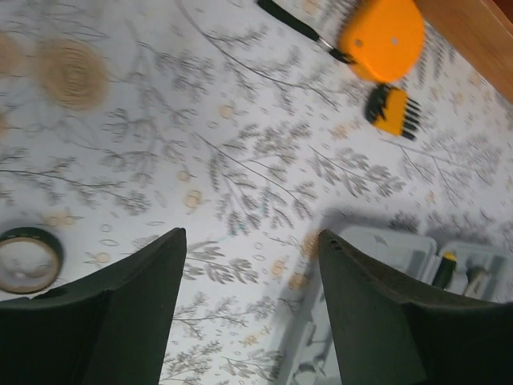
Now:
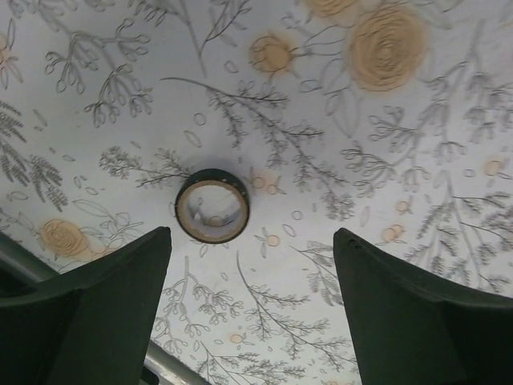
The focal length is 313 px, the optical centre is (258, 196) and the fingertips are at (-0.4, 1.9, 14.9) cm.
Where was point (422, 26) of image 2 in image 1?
[86, 45]
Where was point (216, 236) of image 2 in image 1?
[42, 281]
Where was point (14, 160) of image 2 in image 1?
out of view
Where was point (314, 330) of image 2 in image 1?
[197, 306]
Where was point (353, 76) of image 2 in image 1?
[63, 105]
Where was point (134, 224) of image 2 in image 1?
out of view
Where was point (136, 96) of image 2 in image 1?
out of view
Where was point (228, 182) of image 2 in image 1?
[18, 235]
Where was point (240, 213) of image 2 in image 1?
[48, 253]
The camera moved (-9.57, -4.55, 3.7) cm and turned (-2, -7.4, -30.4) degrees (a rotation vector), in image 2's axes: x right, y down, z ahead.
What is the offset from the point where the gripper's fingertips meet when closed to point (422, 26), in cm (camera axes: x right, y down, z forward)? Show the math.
Match in image 1: (86, 45)
Lens distortion: small
With the camera's turn undone = (86, 45) rotated by (2, 7.4, 30.4) degrees = (229, -17)
Parallax in x = 229 - 422 = -193 px
Pixels from centre = 229 - 258 = -29 px
Depth = (focal length * move right - pixels from centre * move ahead) / parallax = (313 * (-9.57) - (-29) * 3.7) / (-193) = (-2995.41 - (-107.3)) / (-193) = -2888.11 / (-193) = 15.0 cm
Right of the camera: about 8.0 cm
Down from the camera: about -8.3 cm
From the fingertips = (right, down, depth) - fingertips = (8.0, -8.3, 15.0) - (-0.4, 1.9, 14.9) = (8.4, -10.2, 0.1) cm
Between the fingers? no
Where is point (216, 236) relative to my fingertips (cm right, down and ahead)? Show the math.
Match in image 1: (42, 281)
Lens distortion: small
With the camera's turn undone = (42, 281) rotated by (2, 7.4, 30.4) degrees = (87, 163)
Parallax in x = 87 - 216 = -129 px
Pixels from centre = 87 - 258 = -171 px
Depth = (focal length * move right - pixels from centre * move ahead) / parallax = (313 * (-9.57) - (-171) * 3.7) / (-129) = (-2995.41 - (-632.7)) / (-129) = -2362.71 / (-129) = 18.3 cm
Right of the camera = (x - centre x) * depth / focal length = (216 - 258) * 18.3 / 313 = -2.5 cm
Down from the camera = (y - centre y) * depth / focal length = (236 - 196) * 18.3 / 313 = 2.3 cm
From the fingertips = (right, down, depth) - fingertips = (-2.5, 2.3, 18.3) - (-0.4, 1.9, 14.9) = (-2.1, 0.4, 3.4) cm
Between the fingers? no
